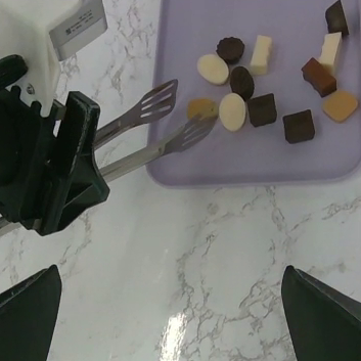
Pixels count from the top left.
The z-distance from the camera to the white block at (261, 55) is 41 cm.
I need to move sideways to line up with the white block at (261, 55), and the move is 9 cm to the right.
